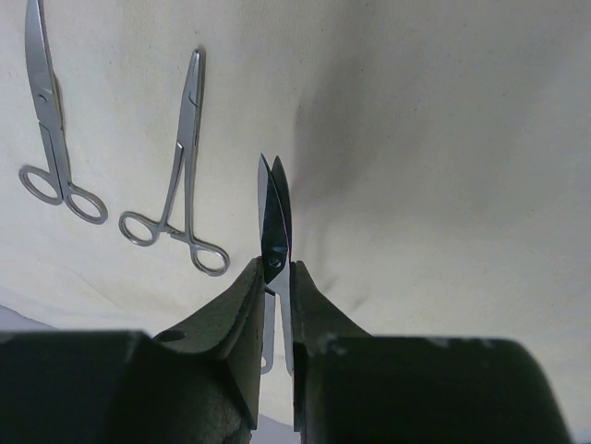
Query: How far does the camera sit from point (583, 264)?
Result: I'd estimate 0.15 m.
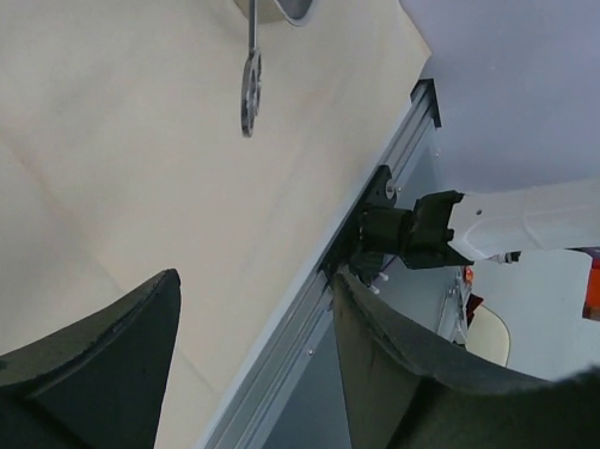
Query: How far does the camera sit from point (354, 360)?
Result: I'd estimate 0.11 m.
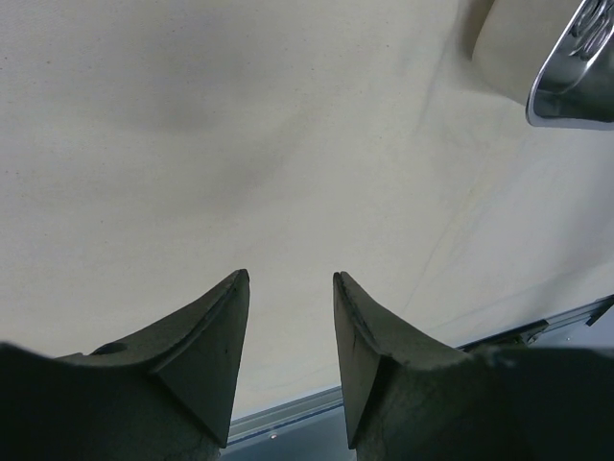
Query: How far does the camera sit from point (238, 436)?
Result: I'd estimate 0.46 m.
